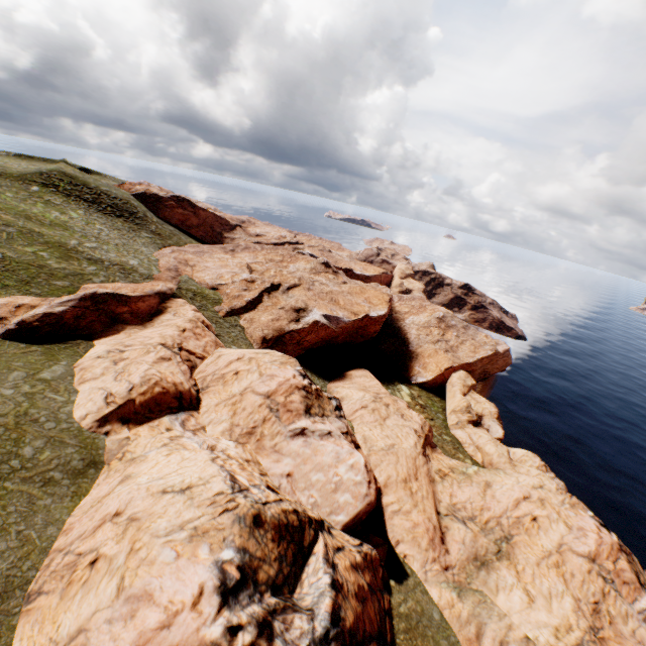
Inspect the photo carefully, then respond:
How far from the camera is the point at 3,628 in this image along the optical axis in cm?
1095

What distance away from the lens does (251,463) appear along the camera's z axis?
20.4 metres

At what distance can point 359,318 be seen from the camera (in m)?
47.6

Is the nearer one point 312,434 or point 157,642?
point 157,642

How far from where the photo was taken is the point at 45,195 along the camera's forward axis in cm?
4816

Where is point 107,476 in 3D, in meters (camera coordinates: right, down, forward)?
(-11.07, 7.91, 16.59)

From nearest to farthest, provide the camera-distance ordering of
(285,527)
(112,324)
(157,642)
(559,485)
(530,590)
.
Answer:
1. (157,642)
2. (285,527)
3. (530,590)
4. (112,324)
5. (559,485)

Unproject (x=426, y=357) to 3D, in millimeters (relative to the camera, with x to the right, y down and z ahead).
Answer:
(17827, 6000, 55656)

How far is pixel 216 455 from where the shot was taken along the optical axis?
16672mm

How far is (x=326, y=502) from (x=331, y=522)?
1.11m

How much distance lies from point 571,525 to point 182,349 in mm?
33287

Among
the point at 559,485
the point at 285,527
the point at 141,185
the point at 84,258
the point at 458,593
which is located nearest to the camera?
the point at 285,527

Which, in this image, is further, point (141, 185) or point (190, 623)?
point (141, 185)

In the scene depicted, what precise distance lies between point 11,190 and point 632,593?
251 ft

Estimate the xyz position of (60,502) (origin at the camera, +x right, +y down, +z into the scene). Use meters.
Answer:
(-12.17, 8.29, 14.95)

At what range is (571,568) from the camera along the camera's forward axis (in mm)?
22312

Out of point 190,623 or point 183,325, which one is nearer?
point 190,623

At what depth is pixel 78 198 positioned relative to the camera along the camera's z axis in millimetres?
51344

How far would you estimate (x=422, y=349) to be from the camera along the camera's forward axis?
58062 millimetres

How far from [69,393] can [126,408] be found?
164 inches

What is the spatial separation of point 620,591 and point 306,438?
23.2 meters

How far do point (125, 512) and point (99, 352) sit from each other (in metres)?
16.0

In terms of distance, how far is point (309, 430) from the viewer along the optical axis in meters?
22.9
